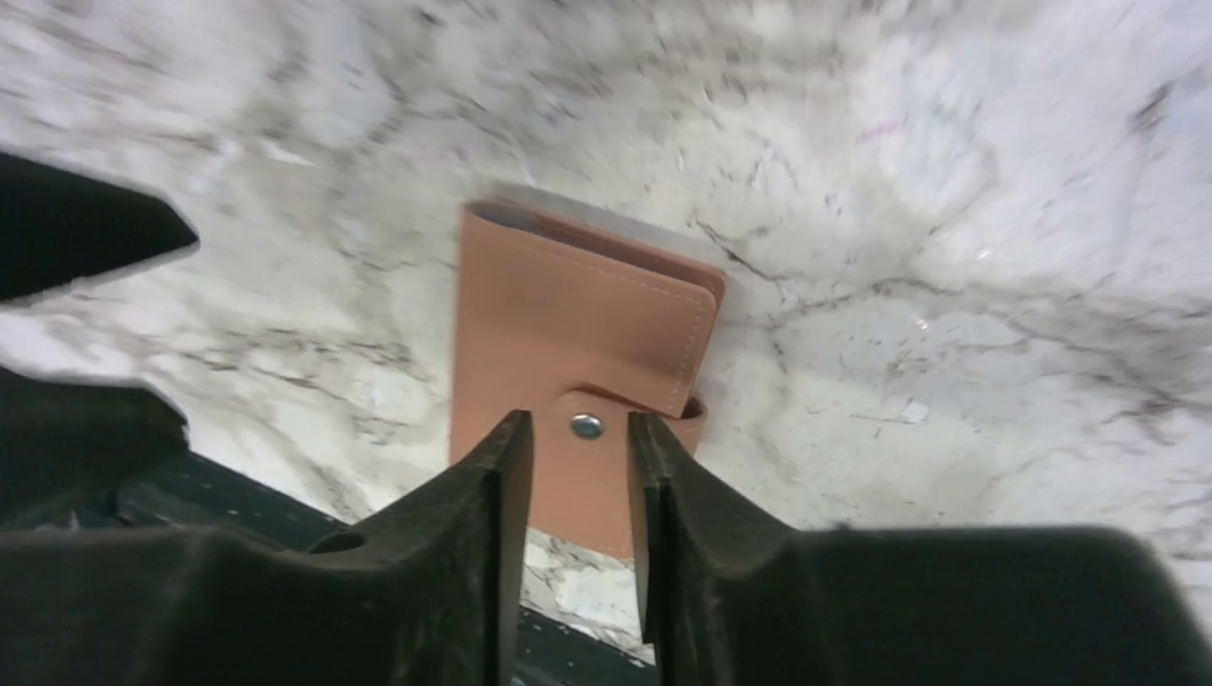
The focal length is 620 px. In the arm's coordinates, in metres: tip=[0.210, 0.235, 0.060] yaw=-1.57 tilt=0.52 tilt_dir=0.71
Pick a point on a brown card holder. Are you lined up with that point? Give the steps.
Brown card holder: at (586, 306)
Going straight down, the gripper lands at: (622, 366)
Gap right in the image ~ -0.010 m
Gap up in the image ~ 0.017 m
Image right, in the arm's axes = (cos(yaw), sin(yaw)) = (cos(-1.57), sin(-1.57)) = (0.001, -1.000)
Image up, in the arm's axes = (-sin(yaw), cos(yaw)) = (1.000, 0.001)
Move = gap right * image right + gap up * image up = -0.010 * (0.001, -1.000) + 0.017 * (1.000, 0.001) = (0.017, 0.010) m
New position = tip + move = (0.210, 0.235) + (0.017, 0.010) = (0.227, 0.245) m
Distance to move = sqrt(0.017**2 + 0.010**2) = 0.01972 m
Lined up (within 0.02 m)? 0.01972 < 0.02, so yes
